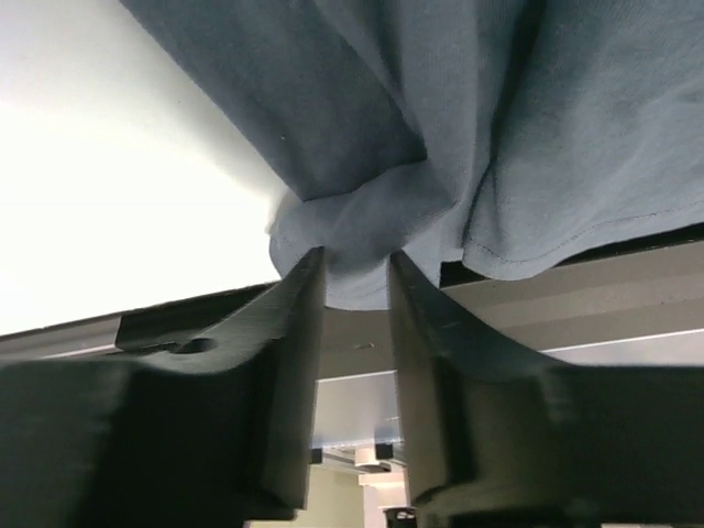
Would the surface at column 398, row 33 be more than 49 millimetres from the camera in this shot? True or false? True
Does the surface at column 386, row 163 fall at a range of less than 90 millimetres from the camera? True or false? False
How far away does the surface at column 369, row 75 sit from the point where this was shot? Roughly 116 millimetres
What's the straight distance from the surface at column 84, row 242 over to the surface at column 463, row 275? Roughly 173 millimetres
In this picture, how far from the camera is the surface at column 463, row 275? Roughly 208 millimetres
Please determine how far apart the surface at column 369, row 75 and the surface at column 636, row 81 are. Roughly 68 millimetres
